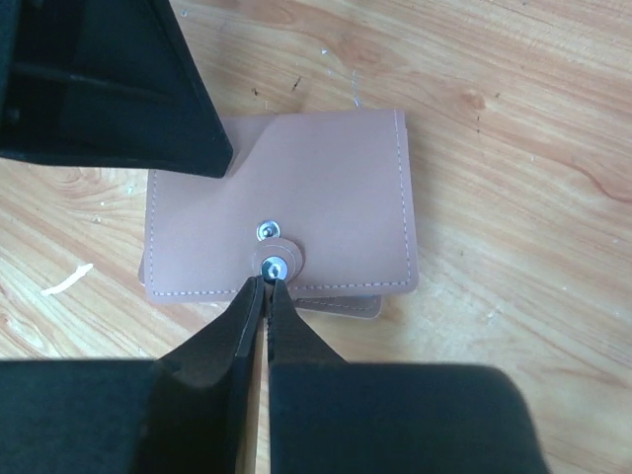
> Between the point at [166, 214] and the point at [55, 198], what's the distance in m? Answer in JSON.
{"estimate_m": 0.084}
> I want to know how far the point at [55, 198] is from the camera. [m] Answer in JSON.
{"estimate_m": 0.202}
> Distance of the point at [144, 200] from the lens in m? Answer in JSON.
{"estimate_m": 0.194}
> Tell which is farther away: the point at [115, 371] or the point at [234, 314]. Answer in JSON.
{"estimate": "point at [234, 314]"}
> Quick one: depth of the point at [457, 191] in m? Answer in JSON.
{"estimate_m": 0.171}
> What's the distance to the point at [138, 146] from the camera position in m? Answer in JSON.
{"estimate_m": 0.130}
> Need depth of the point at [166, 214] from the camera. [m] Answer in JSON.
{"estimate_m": 0.161}
